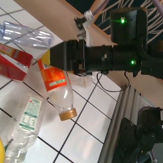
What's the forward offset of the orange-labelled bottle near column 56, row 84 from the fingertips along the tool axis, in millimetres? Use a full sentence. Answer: Ignoring sideways offset, the orange-labelled bottle near column 56, row 84 is ahead of the fingertips along the tool axis by 255 millimetres.
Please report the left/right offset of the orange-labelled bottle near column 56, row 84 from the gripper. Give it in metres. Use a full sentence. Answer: The lateral offset of the orange-labelled bottle near column 56, row 84 from the gripper fingertips is 0.064 metres to the left.
